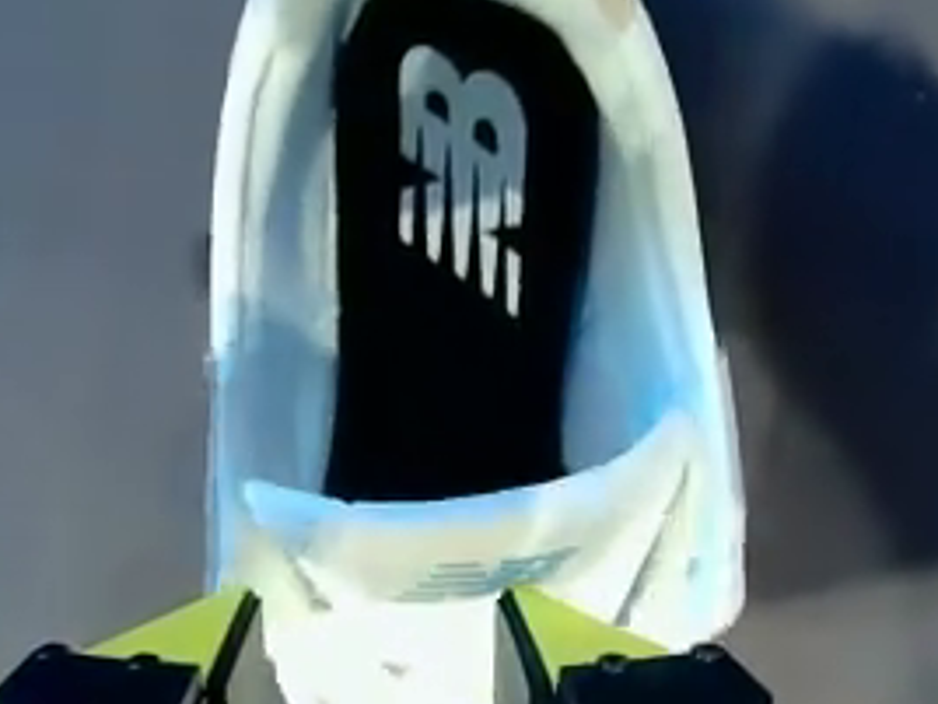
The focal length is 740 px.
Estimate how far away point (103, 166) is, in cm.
22.1
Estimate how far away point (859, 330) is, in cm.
19.7
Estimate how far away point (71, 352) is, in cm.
24.0
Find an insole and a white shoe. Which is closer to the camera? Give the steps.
Insole: at (463, 99), depth ≈ 15.4 cm
White shoe: at (470, 397), depth ≈ 17.4 cm
Comparison: 15.4 < 17.4
Closer: insole
